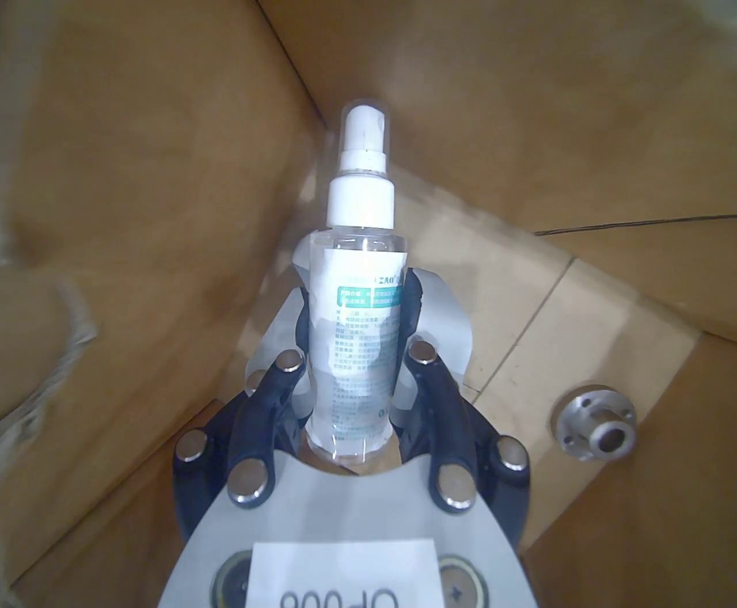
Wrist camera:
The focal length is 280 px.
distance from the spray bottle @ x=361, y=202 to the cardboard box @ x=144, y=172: 6.9 cm
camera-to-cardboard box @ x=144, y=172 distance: 7.7 cm
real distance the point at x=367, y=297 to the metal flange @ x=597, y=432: 18.4 cm
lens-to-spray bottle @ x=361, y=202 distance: 10.6 cm
